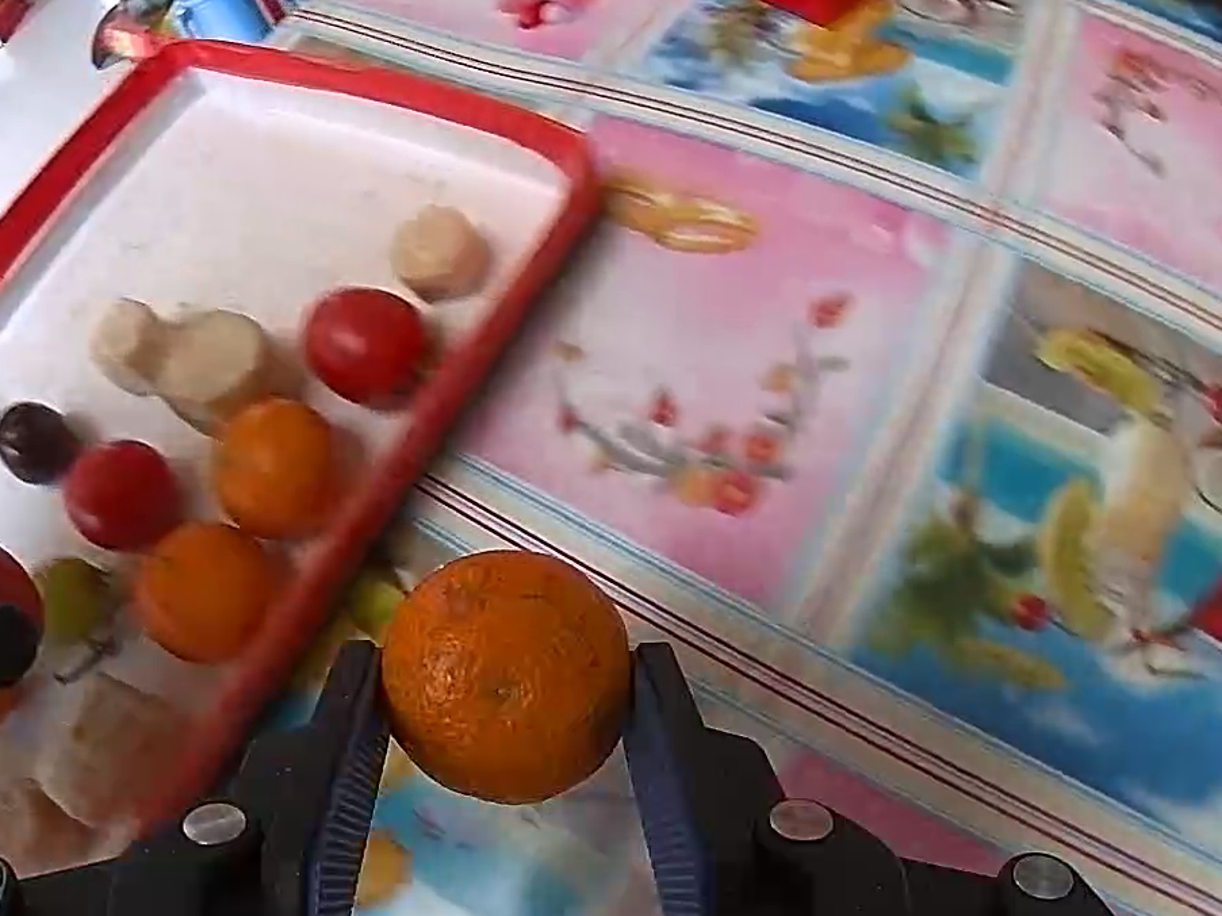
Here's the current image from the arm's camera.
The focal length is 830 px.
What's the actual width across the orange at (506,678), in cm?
3.4cm
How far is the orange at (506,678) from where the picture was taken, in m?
0.103m
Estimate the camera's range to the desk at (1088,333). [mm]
182mm
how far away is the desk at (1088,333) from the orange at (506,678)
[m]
0.187m
